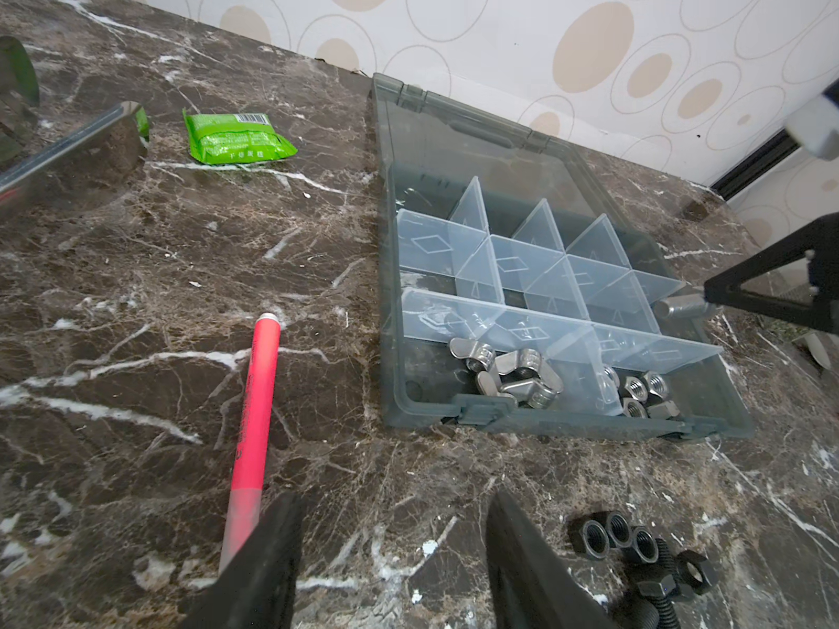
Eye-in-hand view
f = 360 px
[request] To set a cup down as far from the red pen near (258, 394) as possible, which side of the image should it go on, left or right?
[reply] right
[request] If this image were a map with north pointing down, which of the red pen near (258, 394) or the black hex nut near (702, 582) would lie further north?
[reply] the black hex nut
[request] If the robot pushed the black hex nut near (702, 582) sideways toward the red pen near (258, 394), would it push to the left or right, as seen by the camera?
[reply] left
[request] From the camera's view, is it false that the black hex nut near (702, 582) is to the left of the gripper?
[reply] yes
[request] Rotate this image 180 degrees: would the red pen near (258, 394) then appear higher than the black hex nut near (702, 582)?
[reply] no
